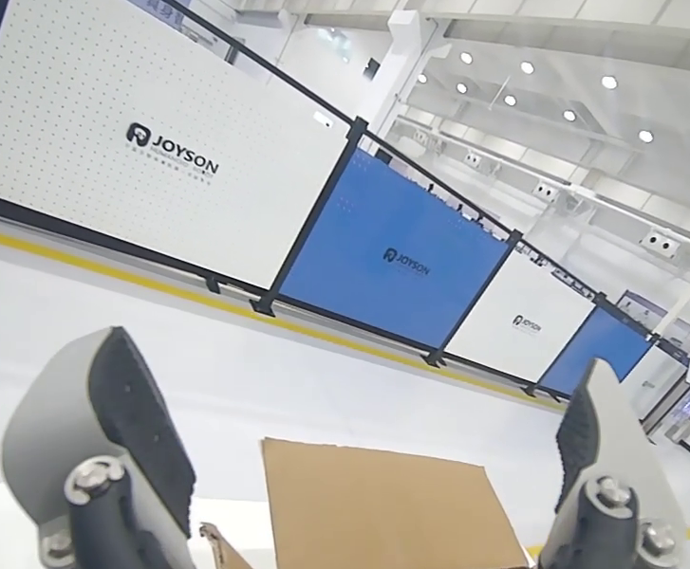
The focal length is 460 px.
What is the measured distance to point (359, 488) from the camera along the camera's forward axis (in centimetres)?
38.4

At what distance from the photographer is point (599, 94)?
826.0cm

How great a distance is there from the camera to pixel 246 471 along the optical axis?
4.674ft

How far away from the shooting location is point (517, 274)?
3.306m

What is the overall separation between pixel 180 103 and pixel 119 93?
240mm

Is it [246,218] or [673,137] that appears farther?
[673,137]

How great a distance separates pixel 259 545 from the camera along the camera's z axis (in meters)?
0.483

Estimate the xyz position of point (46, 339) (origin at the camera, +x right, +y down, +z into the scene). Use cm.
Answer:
(-99.4, 18.3, 150.2)

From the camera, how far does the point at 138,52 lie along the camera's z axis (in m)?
1.894

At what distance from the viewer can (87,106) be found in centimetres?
191.5

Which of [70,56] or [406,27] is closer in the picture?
[70,56]

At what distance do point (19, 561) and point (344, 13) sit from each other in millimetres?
10955

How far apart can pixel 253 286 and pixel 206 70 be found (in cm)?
108.2

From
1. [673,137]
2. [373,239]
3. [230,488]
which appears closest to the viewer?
[230,488]

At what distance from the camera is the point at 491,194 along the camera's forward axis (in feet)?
29.998

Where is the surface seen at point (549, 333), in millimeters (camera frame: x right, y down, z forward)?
(1751, 417, 3801)

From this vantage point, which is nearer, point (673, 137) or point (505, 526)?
point (505, 526)

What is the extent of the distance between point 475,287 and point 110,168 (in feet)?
7.735

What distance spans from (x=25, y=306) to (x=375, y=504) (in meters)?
1.681

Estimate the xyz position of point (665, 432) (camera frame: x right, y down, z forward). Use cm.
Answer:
(440.3, 201.9, 576.6)

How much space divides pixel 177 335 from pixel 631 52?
8.669 metres

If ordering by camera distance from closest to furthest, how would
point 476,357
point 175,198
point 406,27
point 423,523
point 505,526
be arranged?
point 423,523 < point 505,526 < point 175,198 < point 476,357 < point 406,27

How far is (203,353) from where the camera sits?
6.315 ft
